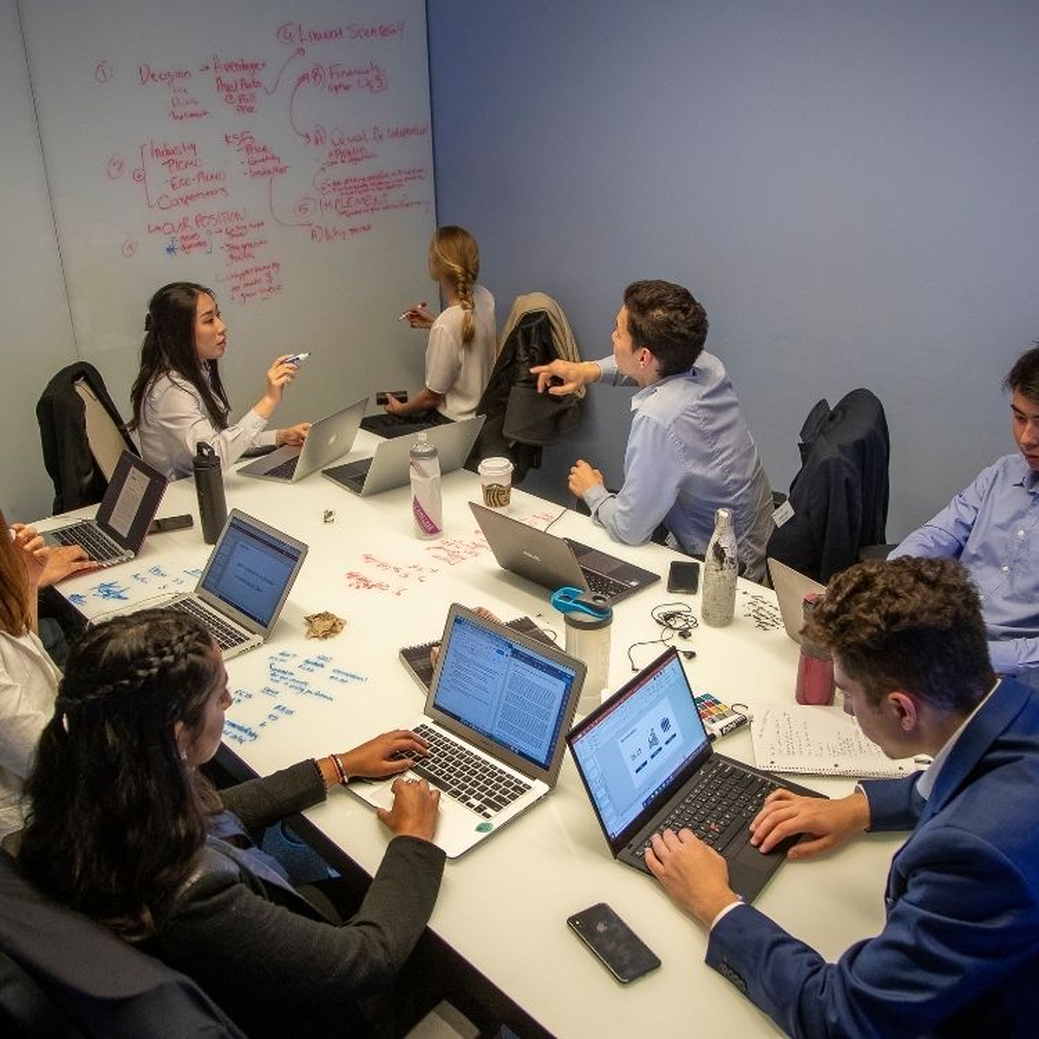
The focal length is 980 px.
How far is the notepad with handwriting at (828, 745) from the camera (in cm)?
177.5
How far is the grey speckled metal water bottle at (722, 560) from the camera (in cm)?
215.8
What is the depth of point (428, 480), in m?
2.664
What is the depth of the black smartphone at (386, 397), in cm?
423.4
